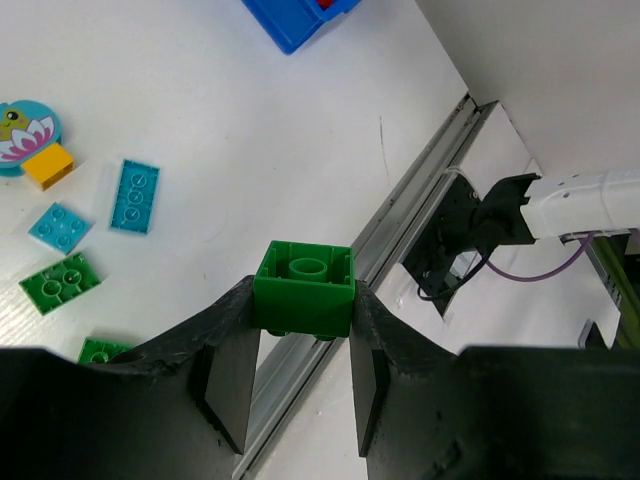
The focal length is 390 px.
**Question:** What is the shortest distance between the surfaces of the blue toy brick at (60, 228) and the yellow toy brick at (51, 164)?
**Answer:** 15 millimetres

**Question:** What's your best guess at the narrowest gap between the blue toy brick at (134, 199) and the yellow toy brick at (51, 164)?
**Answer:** 37 millimetres

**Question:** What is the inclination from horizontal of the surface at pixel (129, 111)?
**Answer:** 0°

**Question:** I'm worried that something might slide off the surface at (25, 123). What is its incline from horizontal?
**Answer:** 0°

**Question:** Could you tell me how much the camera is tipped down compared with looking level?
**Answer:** 56°

